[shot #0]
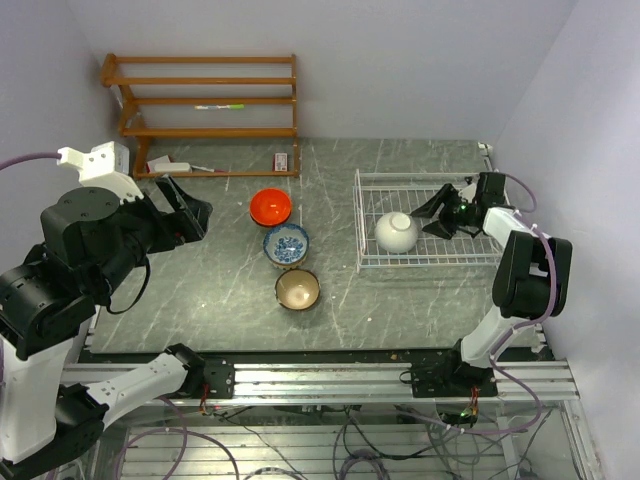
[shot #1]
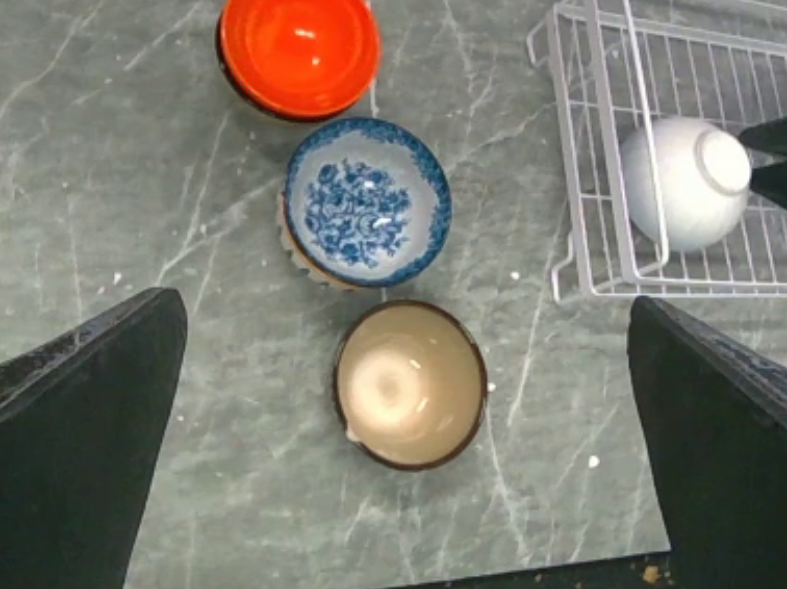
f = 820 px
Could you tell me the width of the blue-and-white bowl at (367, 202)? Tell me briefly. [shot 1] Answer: The blue-and-white bowl at (367, 202): about 11.8 centimeters.
